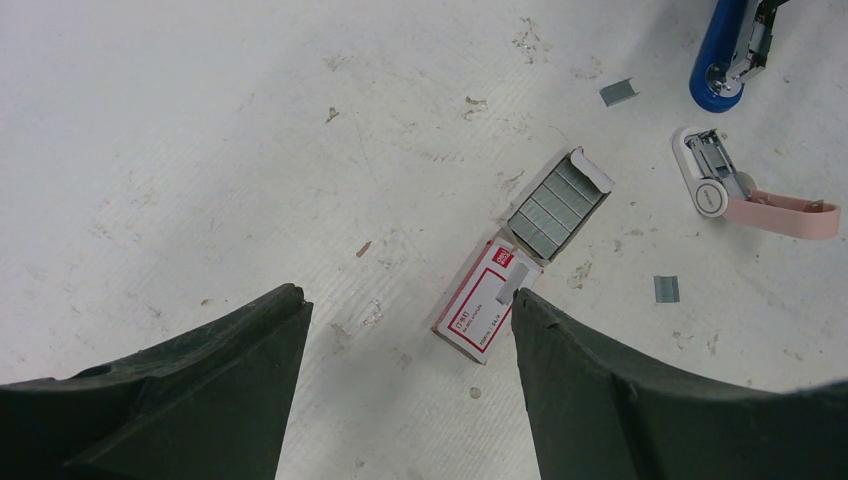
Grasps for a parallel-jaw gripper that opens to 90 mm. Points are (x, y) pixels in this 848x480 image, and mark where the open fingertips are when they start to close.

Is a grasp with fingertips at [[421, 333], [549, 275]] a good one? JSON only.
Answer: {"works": true}

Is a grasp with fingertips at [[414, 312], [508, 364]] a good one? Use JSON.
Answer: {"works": true}

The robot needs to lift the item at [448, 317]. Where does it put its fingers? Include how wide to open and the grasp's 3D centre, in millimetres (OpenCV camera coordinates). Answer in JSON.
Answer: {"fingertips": [[444, 277], [518, 311]], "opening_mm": 50, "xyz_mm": [37, 30, 266]}

